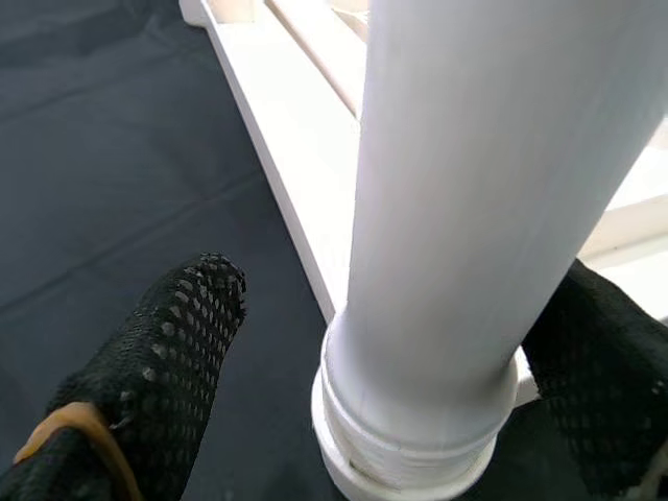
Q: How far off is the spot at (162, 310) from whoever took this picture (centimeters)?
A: Around 6.7 centimeters
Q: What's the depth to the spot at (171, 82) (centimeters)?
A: Around 33.1 centimeters
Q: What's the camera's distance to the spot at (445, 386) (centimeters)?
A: Around 7.5 centimeters
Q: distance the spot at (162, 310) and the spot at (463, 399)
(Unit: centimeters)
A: Around 5.6 centimeters
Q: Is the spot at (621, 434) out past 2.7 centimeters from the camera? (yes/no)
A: Yes
